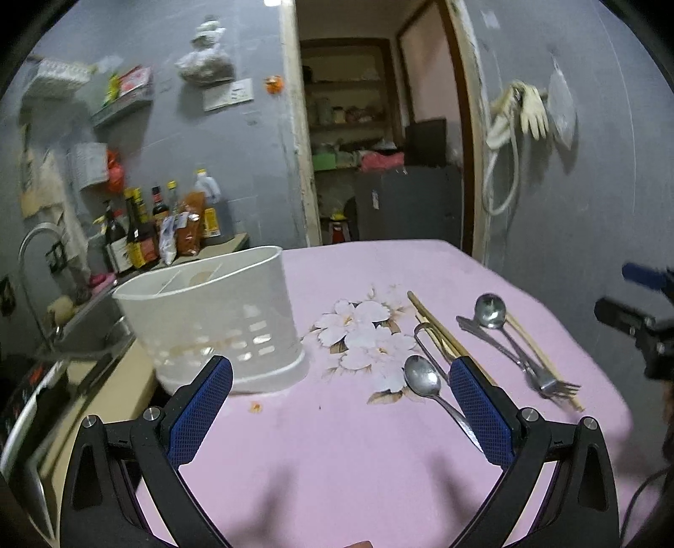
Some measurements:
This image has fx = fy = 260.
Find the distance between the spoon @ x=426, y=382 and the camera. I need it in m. Close to 0.217 meters.
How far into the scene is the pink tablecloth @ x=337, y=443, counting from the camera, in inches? Looks like 7.0 inches.
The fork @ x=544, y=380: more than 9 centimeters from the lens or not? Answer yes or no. yes
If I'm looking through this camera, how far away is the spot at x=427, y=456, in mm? The spot at x=427, y=456 sits about 155 millimeters away.
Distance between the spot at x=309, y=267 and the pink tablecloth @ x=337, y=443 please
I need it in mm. Roughly 359 millimeters in a straight line.
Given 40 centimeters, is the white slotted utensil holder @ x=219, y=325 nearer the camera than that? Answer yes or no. yes
